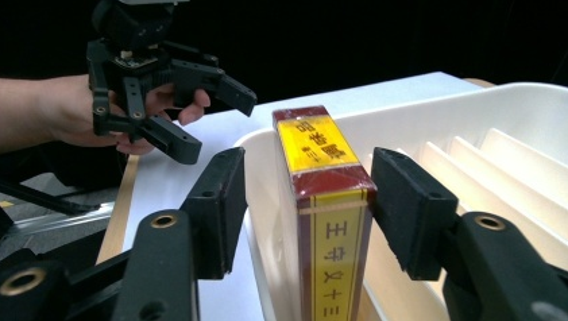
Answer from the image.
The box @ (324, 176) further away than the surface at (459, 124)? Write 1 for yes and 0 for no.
0

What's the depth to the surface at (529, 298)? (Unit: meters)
0.047 meters from the camera.

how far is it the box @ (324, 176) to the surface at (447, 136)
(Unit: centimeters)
Approximately 17.0 centimeters.

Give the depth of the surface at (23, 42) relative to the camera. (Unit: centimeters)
I'd estimate 87.8 centimeters.

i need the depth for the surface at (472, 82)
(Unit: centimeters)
46.6 centimeters from the camera.

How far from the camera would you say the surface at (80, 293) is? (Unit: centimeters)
Roughly 6.4 centimeters from the viewpoint.

